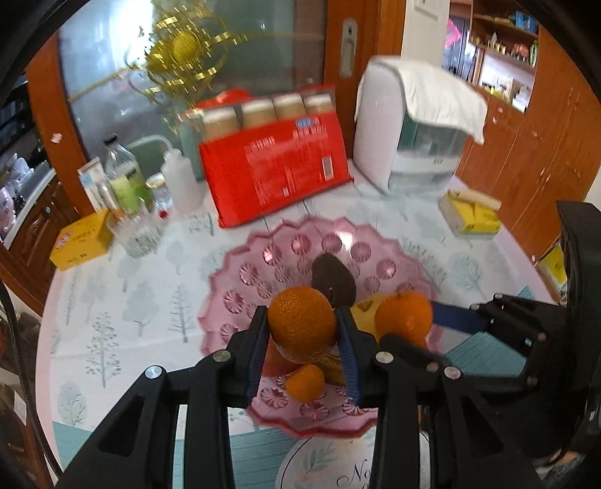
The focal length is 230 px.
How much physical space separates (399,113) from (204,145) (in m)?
0.32

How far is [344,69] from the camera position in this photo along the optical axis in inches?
15.61

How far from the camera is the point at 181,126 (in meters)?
0.43

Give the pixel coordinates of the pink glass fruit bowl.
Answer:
[286, 260]

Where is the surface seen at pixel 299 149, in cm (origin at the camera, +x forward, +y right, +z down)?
(37.4, 0.1, -18.3)

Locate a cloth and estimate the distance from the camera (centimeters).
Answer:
(438,96), 28.7 centimeters

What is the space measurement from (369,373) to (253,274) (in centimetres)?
24.2

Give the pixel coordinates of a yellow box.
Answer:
[81, 245]

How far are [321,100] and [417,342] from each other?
1.404 feet

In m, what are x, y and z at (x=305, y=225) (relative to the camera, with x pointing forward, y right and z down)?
(0.321, 0.009, -0.042)

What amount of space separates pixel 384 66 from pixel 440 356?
441 millimetres

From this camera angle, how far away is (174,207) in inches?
16.86

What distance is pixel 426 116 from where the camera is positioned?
0.29m

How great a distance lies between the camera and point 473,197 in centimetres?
36.9

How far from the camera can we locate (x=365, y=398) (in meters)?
0.06

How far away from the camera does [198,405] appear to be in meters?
0.05

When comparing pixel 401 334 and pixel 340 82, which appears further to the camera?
pixel 340 82

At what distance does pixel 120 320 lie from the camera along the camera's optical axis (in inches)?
10.95

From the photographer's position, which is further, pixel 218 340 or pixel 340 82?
pixel 340 82

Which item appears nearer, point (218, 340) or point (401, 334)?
point (401, 334)
